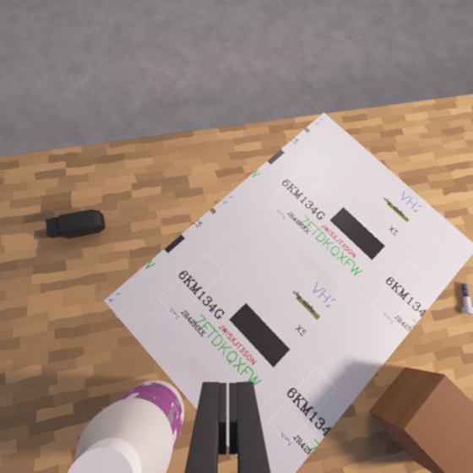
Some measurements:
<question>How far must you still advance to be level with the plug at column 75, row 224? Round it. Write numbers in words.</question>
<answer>eighteen centimetres</answer>
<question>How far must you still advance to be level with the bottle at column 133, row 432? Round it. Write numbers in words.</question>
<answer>four centimetres</answer>
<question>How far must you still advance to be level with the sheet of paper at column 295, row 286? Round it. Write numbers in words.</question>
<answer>eighteen centimetres</answer>
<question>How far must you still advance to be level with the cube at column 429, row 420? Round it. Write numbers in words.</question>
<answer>nine centimetres</answer>
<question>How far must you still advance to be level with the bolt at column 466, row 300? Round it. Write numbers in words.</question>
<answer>eighteen centimetres</answer>
